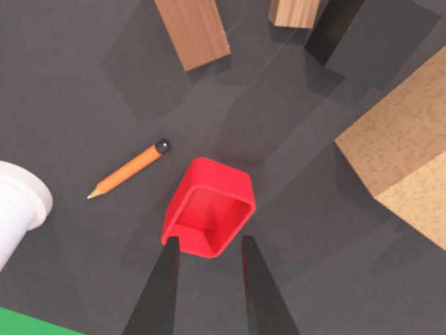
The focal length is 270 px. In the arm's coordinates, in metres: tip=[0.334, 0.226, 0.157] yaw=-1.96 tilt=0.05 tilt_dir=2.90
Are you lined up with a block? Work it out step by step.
Block: at (194, 31)
Going straight down, the gripper lands at: (208, 92)
Gap right in the picture: about -0.009 m
Gap up in the picture: about 0.053 m
Picture right, in the arm's axes = (cos(yaw), sin(yaw)) = (cos(-1.96), sin(-1.96)) = (-0.379, -0.925)
Picture up, in the arm's axes = (-sin(yaw), cos(yaw)) = (0.925, -0.379)
Move = gap right * picture right + gap up * picture up = -0.009 * (-0.379, -0.925) + 0.053 * (0.925, -0.379) = (0.052, -0.012) m
New position = tip + move = (0.334, 0.226) + (0.052, -0.012) = (0.386, 0.214) m
Length of the move = sqrt(0.052^2 + (-0.012)^2) = 0.053 m
Lined up (within 0.02 m)? 0.053 >= 0.02, so no
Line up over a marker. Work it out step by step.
Marker: at (132, 167)
Going straight down, the gripper lands at: (208, 92)
Gap right in the picture: about -0.076 m
Gap up in the picture: about -0.071 m
Picture right, in the arm's axes = (cos(yaw), sin(yaw)) = (cos(-1.96), sin(-1.96)) = (-0.379, -0.925)
Picture up, in the arm's axes = (-sin(yaw), cos(yaw)) = (0.925, -0.379)
Move = gap right * picture right + gap up * picture up = -0.076 * (-0.379, -0.925) + (-0.071) * (0.925, -0.379) = (-0.037, 0.097) m
New position = tip + move = (0.334, 0.226) + (-0.037, 0.097) = (0.297, 0.323) m
Length of the move = sqrt((-0.037)^2 + 0.097^2) = 0.104 m
Already lined up (within 0.02 m)? 0.104 >= 0.02, so no
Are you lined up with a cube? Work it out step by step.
Cube: at (293, 12)
Going straight down, the gripper lands at: (208, 92)
Gap right in the picture: about 0.056 m
Gap up in the picture: about 0.062 m
Picture right, in the arm's axes = (cos(yaw), sin(yaw)) = (cos(-1.96), sin(-1.96)) = (-0.379, -0.925)
Picture up, in the arm's axes = (-sin(yaw), cos(yaw)) = (0.925, -0.379)
Move = gap right * picture right + gap up * picture up = 0.056 * (-0.379, -0.925) + 0.062 * (0.925, -0.379) = (0.036, -0.075) m
New position = tip + move = (0.334, 0.226) + (0.036, -0.075) = (0.370, 0.151) m
Length of the move = sqrt(0.036^2 + (-0.075)^2) = 0.083 m
Lined up (within 0.02 m)? 0.083 >= 0.02, so no
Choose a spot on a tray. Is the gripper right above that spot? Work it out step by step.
Tray: at (208, 208)
Going straight down, the gripper lands at: (208, 92)
Gap right in the picture: about -0.001 m
Gap up in the picture: about -0.139 m
Picture right, in the arm's axes = (cos(yaw), sin(yaw)) = (cos(-1.96), sin(-1.96)) = (-0.379, -0.925)
Picture up, in the arm's axes = (-sin(yaw), cos(yaw)) = (0.925, -0.379)
Move = gap right * picture right + gap up * picture up = -0.001 * (-0.379, -0.925) + (-0.139) * (0.925, -0.379) = (-0.128, 0.054) m
New position = tip + move = (0.334, 0.226) + (-0.128, 0.054) = (0.206, 0.280) m
Length of the move = sqrt((-0.128)^2 + 0.054^2) = 0.139 m
Lined up (within 0.02 m)? 0.139 >= 0.02, so no
